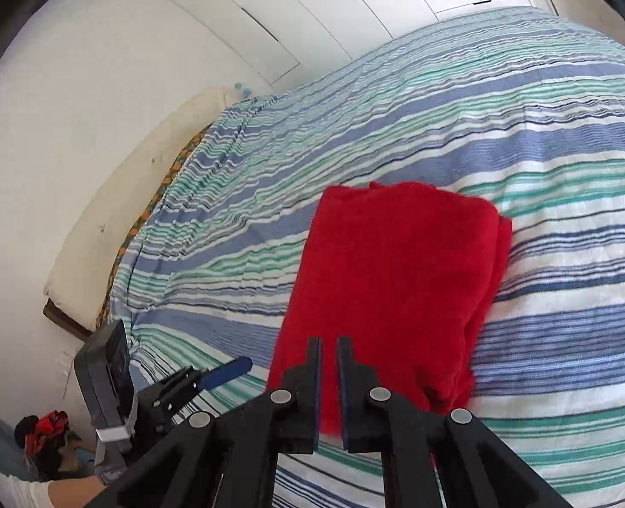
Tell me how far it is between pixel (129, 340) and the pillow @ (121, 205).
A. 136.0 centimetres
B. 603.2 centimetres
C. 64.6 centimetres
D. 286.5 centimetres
C
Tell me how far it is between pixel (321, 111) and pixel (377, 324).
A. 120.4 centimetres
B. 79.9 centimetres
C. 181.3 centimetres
B
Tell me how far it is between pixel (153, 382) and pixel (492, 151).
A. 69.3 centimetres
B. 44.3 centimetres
A
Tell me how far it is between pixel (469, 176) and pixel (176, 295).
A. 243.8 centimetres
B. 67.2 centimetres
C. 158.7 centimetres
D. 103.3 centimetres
B
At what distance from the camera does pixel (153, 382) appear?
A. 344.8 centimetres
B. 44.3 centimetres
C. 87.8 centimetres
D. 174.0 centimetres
B
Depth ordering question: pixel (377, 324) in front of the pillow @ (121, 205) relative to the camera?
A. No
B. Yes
B
